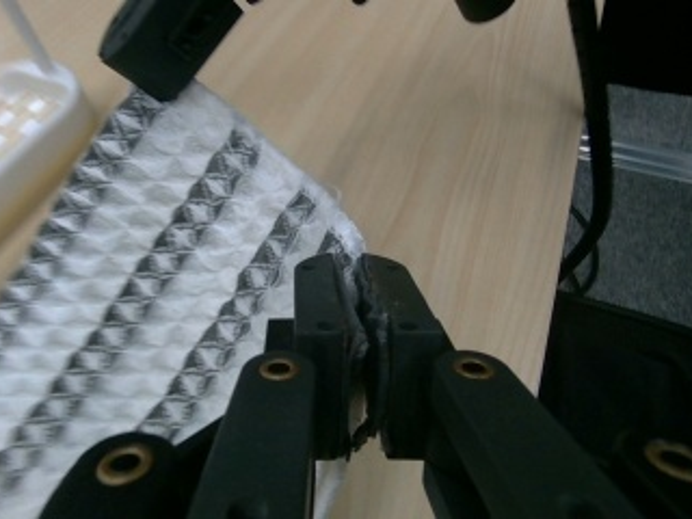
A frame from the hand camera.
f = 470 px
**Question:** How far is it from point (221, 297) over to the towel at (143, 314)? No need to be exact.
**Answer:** 3 cm

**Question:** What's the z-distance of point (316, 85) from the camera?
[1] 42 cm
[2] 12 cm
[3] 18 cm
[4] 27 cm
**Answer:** [4] 27 cm

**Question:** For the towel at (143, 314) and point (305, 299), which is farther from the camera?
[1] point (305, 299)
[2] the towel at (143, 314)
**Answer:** [2] the towel at (143, 314)

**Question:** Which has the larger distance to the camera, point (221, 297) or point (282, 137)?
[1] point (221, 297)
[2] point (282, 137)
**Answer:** [2] point (282, 137)

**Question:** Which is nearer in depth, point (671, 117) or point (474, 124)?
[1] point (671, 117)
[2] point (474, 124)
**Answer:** [2] point (474, 124)

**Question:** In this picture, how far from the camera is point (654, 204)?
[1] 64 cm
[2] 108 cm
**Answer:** [2] 108 cm

